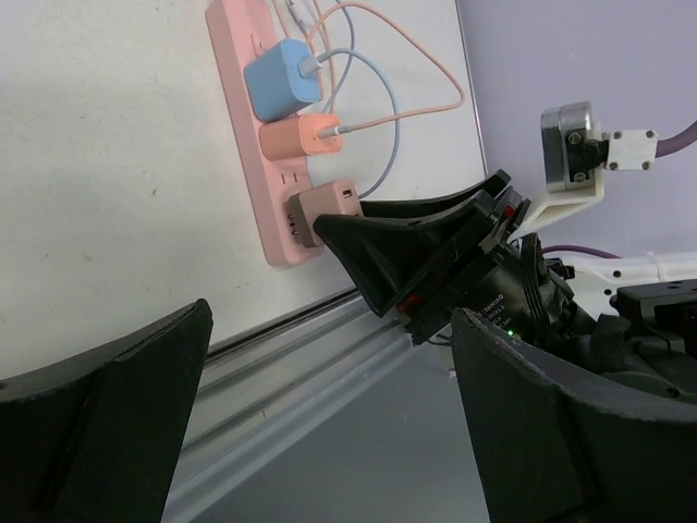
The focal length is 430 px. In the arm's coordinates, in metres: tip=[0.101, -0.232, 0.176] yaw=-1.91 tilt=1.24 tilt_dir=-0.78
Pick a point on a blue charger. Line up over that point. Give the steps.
Blue charger: at (277, 86)
Spot straight below the gripper: (120, 317)
Gap right in the image ≈ 0.062 m
Gap up in the image ≈ 0.155 m
Image right, in the arm's axes = (cos(yaw), sin(yaw)) = (cos(-1.91), sin(-1.91)) = (-0.333, -0.943)
Image up, in the arm's axes = (-sin(yaw), cos(yaw)) = (0.943, -0.333)
Move = gap right * image right + gap up * image up = 0.062 * (-0.333, -0.943) + 0.155 * (0.943, -0.333) = (0.126, -0.110) m
Goal = tip + move = (0.101, -0.232) + (0.126, -0.110) = (0.227, -0.342) m
Length of the move = sqrt(0.126^2 + (-0.110)^2) = 0.167 m
Lined up before the move (within 0.02 m)? 0.167 >= 0.02, so no
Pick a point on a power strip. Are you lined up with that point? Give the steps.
Power strip: at (241, 24)
Spot straight below the gripper: (120, 317)
Gap right in the image ≈ 0.052 m
Gap up in the image ≈ 0.211 m
Image right, in the arm's axes = (cos(yaw), sin(yaw)) = (cos(-1.91), sin(-1.91)) = (-0.333, -0.943)
Image up, in the arm's axes = (-sin(yaw), cos(yaw)) = (0.943, -0.333)
Move = gap right * image right + gap up * image up = 0.052 * (-0.333, -0.943) + 0.211 * (0.943, -0.333) = (0.182, -0.119) m
Goal = tip + move = (0.101, -0.232) + (0.182, -0.119) = (0.283, -0.351) m
Length of the move = sqrt(0.182^2 + (-0.119)^2) = 0.217 m
Lined up (within 0.02 m)? 0.217 >= 0.02, so no
